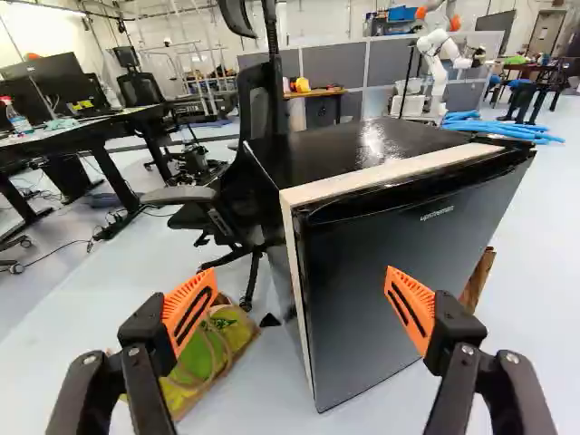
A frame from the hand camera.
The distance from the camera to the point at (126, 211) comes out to 184 cm.
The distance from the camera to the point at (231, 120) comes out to 543 cm.
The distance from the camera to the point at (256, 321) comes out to 101 cm.
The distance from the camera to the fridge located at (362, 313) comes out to 43 cm.
